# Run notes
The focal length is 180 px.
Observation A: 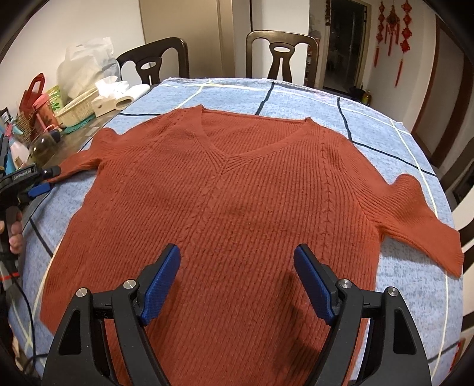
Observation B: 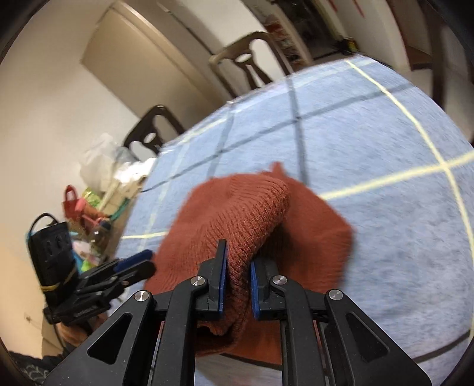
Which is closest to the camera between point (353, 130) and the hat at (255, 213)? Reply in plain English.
The hat at (255, 213), it seems.
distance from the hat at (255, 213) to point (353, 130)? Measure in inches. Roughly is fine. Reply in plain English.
My estimate is 7in.
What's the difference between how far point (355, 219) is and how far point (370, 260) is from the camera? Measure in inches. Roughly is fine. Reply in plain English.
Around 1in deeper.
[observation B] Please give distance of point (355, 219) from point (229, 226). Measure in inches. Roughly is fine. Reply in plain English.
Looks like 4in.
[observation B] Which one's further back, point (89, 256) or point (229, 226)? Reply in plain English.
Point (89, 256), I'd say.
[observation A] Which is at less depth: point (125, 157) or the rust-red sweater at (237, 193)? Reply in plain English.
Pretty sure it's the rust-red sweater at (237, 193).
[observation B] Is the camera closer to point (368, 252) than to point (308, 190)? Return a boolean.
true
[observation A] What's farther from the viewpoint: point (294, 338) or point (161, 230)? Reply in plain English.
That's point (161, 230).
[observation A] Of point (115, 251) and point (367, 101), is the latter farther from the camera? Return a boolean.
true
